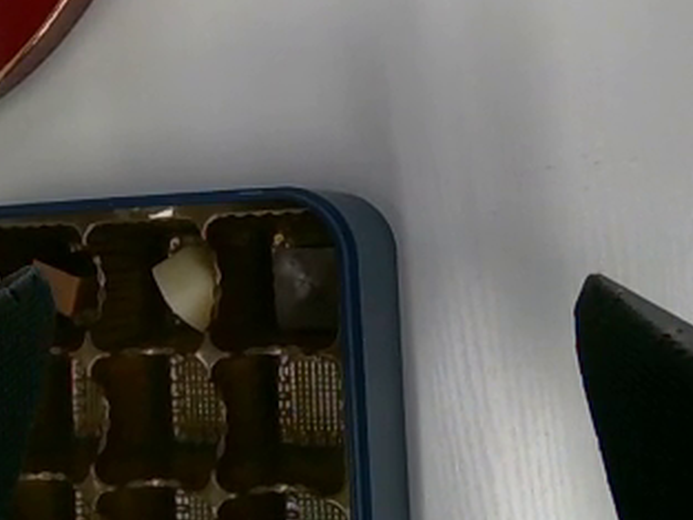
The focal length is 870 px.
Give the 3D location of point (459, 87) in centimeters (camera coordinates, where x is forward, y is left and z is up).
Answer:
(29.4, -3.8, 5.9)

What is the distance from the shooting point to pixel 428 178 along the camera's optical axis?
298 millimetres

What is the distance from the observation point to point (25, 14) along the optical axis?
33.4cm

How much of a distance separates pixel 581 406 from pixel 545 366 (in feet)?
0.055

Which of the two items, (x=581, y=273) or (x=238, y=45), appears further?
(x=238, y=45)

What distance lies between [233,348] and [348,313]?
0.047 m

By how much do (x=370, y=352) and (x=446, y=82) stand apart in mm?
98

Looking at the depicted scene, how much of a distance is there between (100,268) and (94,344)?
0.082 ft

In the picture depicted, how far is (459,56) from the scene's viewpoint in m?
0.293

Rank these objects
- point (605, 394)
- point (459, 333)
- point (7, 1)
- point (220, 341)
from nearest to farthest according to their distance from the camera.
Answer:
1. point (605, 394)
2. point (220, 341)
3. point (459, 333)
4. point (7, 1)

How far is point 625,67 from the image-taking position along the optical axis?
278 millimetres

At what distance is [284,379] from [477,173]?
9.8 cm

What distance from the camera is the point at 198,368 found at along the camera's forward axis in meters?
0.315

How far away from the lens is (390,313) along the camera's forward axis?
28.8cm

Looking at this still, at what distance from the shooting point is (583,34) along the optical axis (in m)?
0.281

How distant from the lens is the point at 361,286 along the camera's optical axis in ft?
0.834

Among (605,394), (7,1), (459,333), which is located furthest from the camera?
(7,1)

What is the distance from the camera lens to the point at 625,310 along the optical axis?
130 mm

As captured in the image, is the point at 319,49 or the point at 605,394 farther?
the point at 319,49

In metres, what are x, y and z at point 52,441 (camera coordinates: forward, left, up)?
(0.321, 0.108, -0.066)

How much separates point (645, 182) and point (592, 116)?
27 mm

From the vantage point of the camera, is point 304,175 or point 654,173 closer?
point 654,173

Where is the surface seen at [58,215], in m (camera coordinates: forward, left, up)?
(0.279, 0.094, 0.015)
